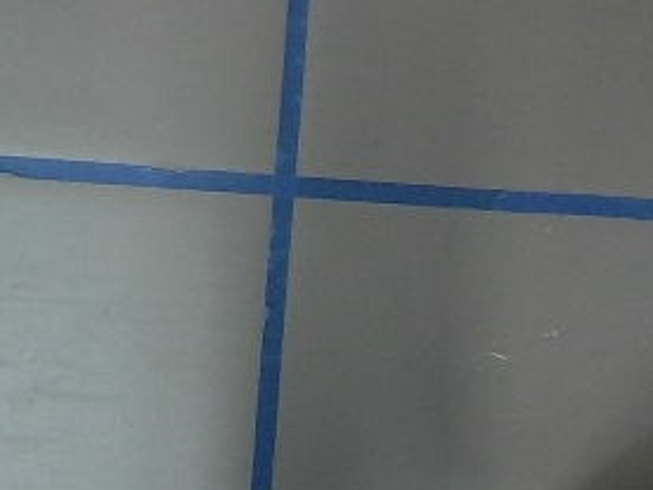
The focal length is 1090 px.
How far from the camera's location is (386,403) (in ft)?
1.726

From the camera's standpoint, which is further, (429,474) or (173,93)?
(429,474)

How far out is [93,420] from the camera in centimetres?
50.9

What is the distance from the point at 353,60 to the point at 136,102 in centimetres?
10.2

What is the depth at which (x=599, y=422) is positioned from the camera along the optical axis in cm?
54.0

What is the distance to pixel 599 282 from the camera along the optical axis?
1.748ft

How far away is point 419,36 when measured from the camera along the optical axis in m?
0.510

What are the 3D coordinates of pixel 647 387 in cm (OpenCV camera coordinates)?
(14.9, 6.6, 54.1)

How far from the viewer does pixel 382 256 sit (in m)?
0.519

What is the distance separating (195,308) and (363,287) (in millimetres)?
79

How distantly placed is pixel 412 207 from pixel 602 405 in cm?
13.0

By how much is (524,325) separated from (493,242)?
0.042m

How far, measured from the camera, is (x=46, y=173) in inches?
19.42

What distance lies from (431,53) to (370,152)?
0.175 ft

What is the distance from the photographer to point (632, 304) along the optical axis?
1.758ft

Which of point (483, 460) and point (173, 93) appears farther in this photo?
point (483, 460)

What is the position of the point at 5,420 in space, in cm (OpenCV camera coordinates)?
(-15.0, 8.3, 50.3)

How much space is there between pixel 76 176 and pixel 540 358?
233 millimetres

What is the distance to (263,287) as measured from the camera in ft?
1.683

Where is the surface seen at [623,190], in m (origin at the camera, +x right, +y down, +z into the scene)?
(0.136, -0.025, 0.530)
